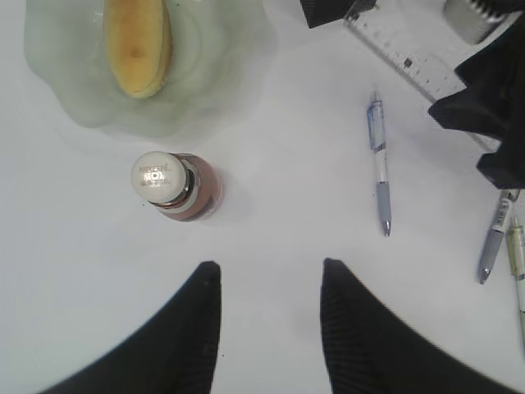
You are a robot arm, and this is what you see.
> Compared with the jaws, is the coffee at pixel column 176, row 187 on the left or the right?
left
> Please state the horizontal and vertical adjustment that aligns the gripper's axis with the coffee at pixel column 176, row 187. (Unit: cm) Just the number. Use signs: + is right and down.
-5.7, 2.1
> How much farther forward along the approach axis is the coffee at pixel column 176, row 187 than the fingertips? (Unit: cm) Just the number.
13.5
